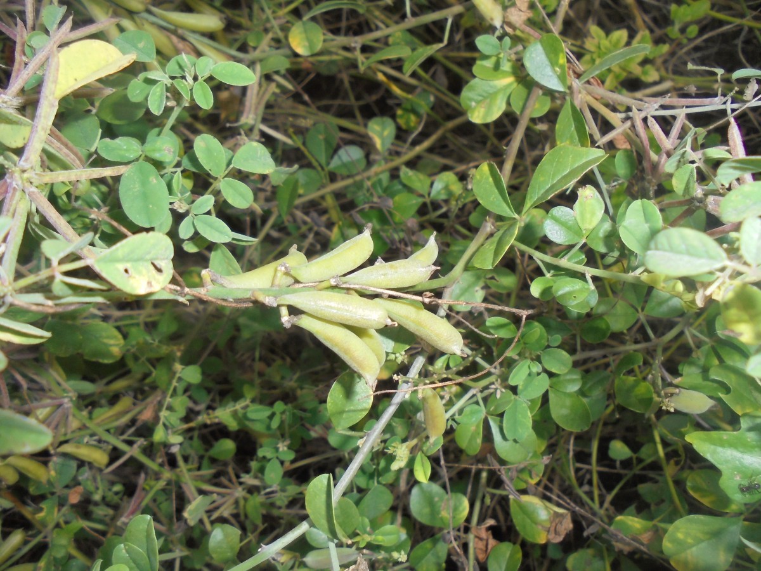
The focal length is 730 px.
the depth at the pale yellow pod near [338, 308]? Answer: Estimated at 24 centimeters.
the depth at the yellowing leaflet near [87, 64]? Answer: Estimated at 25 centimeters.
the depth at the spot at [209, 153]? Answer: Estimated at 29 centimeters.
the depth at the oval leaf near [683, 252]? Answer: Estimated at 20 centimeters.
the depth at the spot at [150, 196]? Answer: Estimated at 27 centimeters.
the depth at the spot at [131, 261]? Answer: Estimated at 21 centimeters.
